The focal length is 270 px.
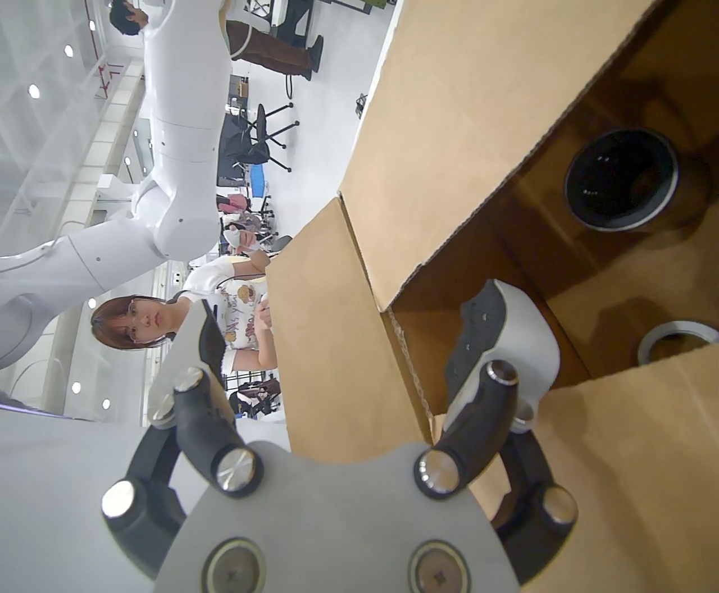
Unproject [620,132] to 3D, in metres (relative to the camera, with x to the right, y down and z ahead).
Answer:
(0.132, -0.073, 0.113)

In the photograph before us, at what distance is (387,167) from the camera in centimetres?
15.4

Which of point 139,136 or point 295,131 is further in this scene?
point 139,136

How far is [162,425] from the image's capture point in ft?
0.237

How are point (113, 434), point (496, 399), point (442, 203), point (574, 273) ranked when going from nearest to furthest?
point (496, 399), point (442, 203), point (574, 273), point (113, 434)

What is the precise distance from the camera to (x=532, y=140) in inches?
3.04

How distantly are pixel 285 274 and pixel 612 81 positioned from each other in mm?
294

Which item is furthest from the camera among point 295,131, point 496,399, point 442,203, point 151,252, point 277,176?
point 277,176

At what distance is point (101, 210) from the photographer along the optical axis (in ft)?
15.750

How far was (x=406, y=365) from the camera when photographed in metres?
0.162

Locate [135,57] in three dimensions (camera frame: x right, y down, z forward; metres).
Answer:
(-3.952, -4.264, 4.618)

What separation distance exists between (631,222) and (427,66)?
12.2cm

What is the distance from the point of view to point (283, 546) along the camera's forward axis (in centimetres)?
4.6

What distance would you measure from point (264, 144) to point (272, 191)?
3.729 feet

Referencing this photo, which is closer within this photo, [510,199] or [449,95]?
[449,95]

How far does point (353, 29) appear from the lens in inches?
63.80

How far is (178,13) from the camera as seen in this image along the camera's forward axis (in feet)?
0.668

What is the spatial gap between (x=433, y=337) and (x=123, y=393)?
4.706 m

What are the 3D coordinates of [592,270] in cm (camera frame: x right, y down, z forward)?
(18.2, -1.0, 18.5)

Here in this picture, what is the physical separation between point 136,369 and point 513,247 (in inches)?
182.22

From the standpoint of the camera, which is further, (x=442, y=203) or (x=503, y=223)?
(x=503, y=223)

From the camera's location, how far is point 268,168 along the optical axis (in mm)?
3751

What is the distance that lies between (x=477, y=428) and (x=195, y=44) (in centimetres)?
34.1
